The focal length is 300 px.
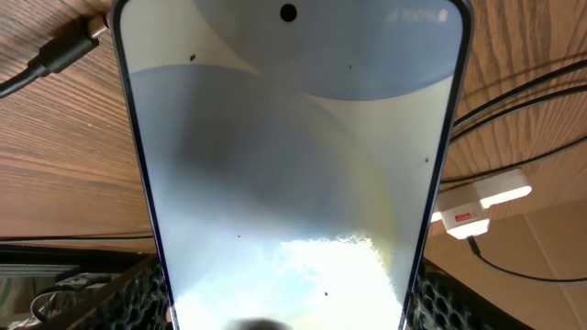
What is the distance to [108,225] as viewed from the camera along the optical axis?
0.297 meters

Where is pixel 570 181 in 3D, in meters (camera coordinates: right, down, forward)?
(0.436, 0.026, 0.465)

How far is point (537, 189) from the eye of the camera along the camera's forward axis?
0.473 m

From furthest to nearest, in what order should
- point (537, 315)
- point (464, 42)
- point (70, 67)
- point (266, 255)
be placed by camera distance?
point (537, 315) → point (70, 67) → point (266, 255) → point (464, 42)

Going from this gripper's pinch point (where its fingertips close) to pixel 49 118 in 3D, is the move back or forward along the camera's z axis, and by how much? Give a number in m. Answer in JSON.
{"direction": "forward", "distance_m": 0.055}

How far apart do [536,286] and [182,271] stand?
78.4cm

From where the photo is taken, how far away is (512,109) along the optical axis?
0.702 ft

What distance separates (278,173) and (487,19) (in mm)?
138

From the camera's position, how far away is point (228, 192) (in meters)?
0.073

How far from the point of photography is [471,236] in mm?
386

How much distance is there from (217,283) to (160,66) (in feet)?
0.193

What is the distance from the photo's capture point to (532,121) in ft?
0.811

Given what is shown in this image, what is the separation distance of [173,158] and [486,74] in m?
0.189

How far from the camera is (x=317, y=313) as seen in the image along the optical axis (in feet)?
0.285

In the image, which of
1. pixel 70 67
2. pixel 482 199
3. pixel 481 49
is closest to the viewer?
pixel 70 67

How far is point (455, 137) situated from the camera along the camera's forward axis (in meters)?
0.241

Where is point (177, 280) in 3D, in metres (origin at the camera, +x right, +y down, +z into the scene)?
(-0.033, 0.032, 0.084)

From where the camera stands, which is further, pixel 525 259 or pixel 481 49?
pixel 525 259

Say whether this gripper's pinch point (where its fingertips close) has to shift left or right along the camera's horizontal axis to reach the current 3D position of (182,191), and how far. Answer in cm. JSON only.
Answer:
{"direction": "left", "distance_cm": 2.7}

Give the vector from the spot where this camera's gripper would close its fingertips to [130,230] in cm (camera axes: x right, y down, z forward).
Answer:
(-17.7, 3.7, 22.8)

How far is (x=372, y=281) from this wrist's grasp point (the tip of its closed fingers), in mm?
26

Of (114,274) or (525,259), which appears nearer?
(114,274)

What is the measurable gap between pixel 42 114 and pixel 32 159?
2.00 inches

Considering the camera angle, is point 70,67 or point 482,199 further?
point 482,199

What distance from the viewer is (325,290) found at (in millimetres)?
83

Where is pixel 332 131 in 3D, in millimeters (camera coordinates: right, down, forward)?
(9, -8, 67)

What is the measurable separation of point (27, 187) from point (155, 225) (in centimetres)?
19.7
